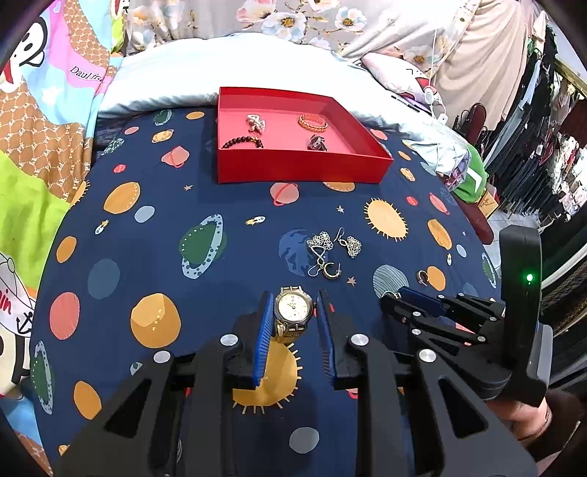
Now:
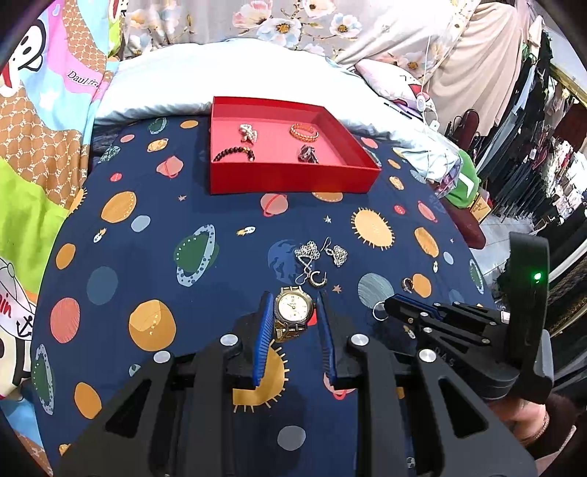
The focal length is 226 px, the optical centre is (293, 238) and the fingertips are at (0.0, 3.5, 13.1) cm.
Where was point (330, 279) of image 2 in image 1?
[344, 271]
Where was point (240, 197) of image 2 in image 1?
[249, 186]
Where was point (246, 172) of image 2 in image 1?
[255, 160]
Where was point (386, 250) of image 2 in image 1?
[400, 241]
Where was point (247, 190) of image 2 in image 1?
[256, 179]
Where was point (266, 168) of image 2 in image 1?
[276, 157]
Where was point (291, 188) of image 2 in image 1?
[301, 177]
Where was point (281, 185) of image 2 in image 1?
[291, 174]
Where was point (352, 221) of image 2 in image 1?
[365, 211]
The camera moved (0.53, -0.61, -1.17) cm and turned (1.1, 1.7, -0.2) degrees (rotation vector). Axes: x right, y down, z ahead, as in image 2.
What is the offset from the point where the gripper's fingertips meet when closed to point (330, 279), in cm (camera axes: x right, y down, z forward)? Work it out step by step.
Same point in image 1: (344, 271)
Lens distortion: small
Without the rotation = (344, 271) rotated by (-1.1, -1.7, 0.2) degrees = (337, 275)
Parallax in x = 337 - 330 = 7 px, too small to triangulate
Depth by eye ~ 23.6 cm
Right of the camera = (x - centre x) * depth / focal length = (330 - 293) * 23.6 / 226 = 3.9 cm
Down from the camera = (y - centre y) * depth / focal length = (279 - 238) * 23.6 / 226 = 4.3 cm
From the fingertips = (right, down, depth) - fingertips = (3.9, 4.3, 23.6) - (0.0, 3.5, 13.1) = (3.9, 0.8, 10.5) cm
Would closing now pinch that exact spot? no
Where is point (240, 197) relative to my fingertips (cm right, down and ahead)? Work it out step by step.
Same point in image 1: (249, 186)
Lens distortion: small
Without the rotation = (249, 186) rotated by (-1.1, -1.7, 0.2) degrees = (242, 190)
Parallax in y = 190 - 197 = -7 px, too small to triangulate
Depth by eye ~ 27.3 cm
Right of the camera ~ -6.6 cm
Down from the camera ~ -5.1 cm
From the fingertips = (right, down, depth) - fingertips = (-6.6, -5.1, 27.3) - (0.0, 3.5, 13.1) = (-6.6, -8.6, 14.2) cm
Would closing now pinch that exact spot? no
